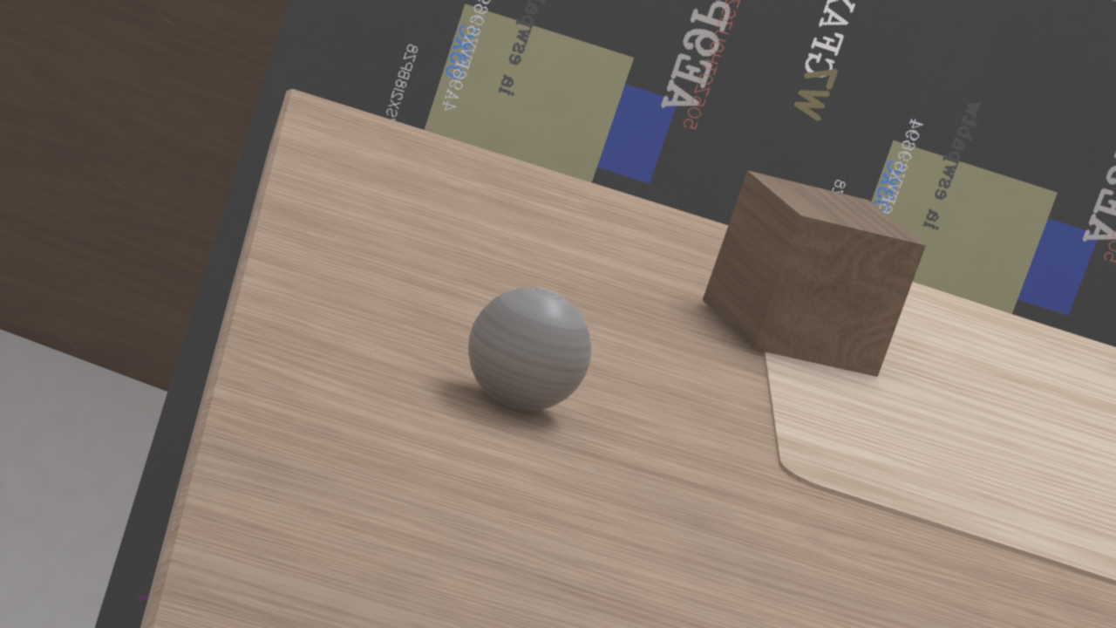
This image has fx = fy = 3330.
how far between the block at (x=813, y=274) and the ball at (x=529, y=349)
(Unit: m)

about 0.22 meters

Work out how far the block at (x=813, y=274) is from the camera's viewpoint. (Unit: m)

about 1.24 meters

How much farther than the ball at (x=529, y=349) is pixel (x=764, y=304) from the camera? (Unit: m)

about 0.19 meters

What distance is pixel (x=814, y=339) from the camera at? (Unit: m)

about 1.25 meters

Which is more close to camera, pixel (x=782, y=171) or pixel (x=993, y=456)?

pixel (x=993, y=456)

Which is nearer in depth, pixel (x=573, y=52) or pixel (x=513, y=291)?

pixel (x=513, y=291)

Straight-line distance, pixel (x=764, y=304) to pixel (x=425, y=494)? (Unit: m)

about 0.31 meters

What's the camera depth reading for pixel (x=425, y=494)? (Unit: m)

about 0.97 meters

